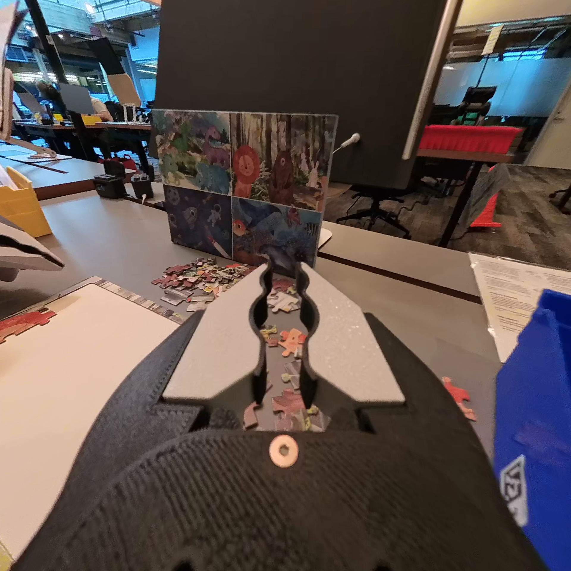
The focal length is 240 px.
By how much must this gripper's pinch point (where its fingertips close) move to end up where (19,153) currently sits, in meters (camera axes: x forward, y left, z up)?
(0.975, 1.250, 0.606)

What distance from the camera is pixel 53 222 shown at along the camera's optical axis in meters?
0.55

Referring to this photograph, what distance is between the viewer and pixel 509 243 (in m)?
2.14

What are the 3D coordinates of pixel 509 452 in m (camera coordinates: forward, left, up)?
(0.170, -0.160, -0.119)

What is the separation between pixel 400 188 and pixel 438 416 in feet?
1.04

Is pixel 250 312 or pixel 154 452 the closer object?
pixel 154 452

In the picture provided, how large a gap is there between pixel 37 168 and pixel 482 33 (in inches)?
274.34

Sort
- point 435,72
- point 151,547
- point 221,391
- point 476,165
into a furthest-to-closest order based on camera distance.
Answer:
1. point 476,165
2. point 435,72
3. point 221,391
4. point 151,547

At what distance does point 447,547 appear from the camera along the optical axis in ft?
0.13

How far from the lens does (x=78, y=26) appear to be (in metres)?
4.76

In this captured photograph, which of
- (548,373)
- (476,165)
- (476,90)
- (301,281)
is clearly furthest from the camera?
(476,90)

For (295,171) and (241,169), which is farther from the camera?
(241,169)

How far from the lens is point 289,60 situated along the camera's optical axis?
0.33 metres

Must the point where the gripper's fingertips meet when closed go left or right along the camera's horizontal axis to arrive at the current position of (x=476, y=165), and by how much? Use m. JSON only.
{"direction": "right", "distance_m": 1.155}

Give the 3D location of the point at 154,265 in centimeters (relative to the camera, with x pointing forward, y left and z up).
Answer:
(41.3, 22.5, 3.5)

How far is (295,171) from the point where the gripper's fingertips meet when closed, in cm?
21.9

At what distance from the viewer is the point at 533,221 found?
2.61 meters

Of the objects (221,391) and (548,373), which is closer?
(221,391)

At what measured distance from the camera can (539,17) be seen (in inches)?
151.17

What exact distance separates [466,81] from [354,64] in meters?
6.67

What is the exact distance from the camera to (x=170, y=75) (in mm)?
420

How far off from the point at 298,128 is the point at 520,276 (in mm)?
436

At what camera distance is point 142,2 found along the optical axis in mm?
4931

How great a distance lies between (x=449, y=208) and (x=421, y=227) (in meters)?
0.90

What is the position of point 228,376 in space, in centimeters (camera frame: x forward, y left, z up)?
(6.9, 1.6, -2.6)

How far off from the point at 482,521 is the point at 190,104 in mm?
547

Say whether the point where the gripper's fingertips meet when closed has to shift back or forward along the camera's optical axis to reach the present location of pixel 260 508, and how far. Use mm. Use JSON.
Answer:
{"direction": "back", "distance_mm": 110}
